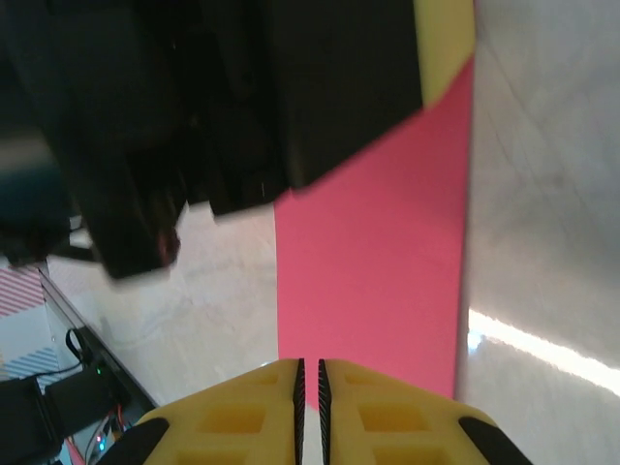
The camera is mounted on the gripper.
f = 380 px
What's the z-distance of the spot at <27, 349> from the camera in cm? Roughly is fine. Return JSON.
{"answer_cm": 65}
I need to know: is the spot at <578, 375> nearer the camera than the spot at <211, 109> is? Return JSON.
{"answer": false}
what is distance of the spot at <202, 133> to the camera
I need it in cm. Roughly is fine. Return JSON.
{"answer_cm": 8}
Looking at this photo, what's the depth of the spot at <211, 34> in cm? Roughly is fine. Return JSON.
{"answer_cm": 8}
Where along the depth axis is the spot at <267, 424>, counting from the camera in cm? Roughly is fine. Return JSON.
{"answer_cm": 6}
